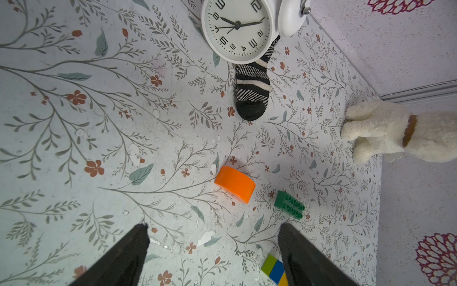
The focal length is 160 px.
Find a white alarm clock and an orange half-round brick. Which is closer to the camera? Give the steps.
White alarm clock: at (241, 25), depth ≈ 21.1 cm
Orange half-round brick: at (232, 180), depth ≈ 23.9 cm
Depths: 21.1 < 23.9
Answer: white alarm clock
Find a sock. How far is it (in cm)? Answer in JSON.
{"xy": [251, 78], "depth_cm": 29.2}
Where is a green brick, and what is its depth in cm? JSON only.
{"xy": [269, 264], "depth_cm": 29.0}
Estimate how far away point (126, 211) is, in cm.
19.6
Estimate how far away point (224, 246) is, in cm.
26.0
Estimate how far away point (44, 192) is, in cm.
16.2
